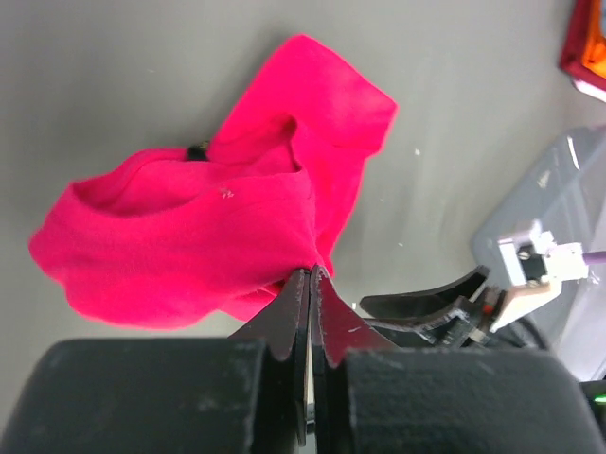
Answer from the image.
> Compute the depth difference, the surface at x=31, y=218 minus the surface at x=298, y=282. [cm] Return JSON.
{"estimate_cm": 12.7}
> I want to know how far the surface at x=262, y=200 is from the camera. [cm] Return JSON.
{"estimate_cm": 19.1}
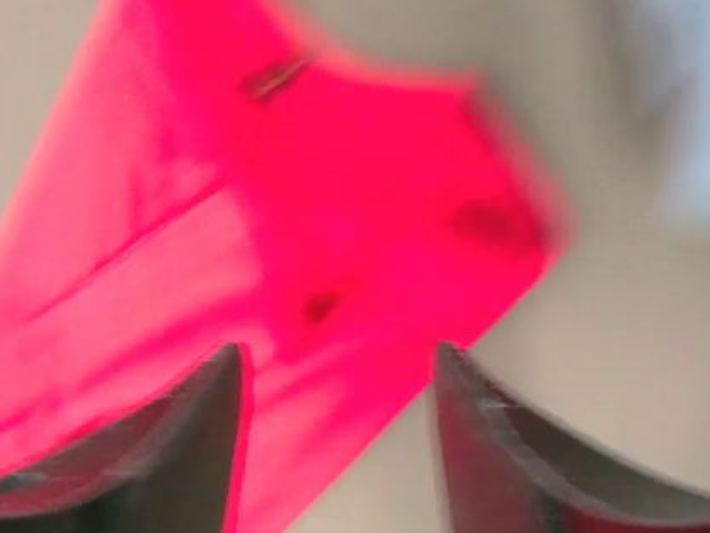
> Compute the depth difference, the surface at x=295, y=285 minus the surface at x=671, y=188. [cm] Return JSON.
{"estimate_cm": 6.0}
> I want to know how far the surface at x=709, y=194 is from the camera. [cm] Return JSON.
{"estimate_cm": 22.1}
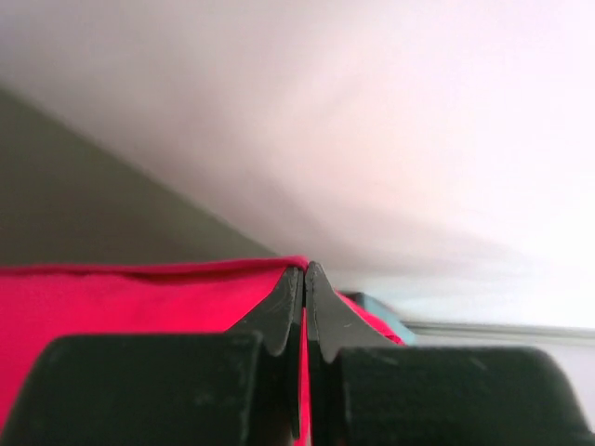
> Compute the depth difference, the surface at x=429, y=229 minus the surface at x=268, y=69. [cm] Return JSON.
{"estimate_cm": 21.4}
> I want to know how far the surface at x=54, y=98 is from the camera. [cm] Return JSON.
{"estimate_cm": 34.3}
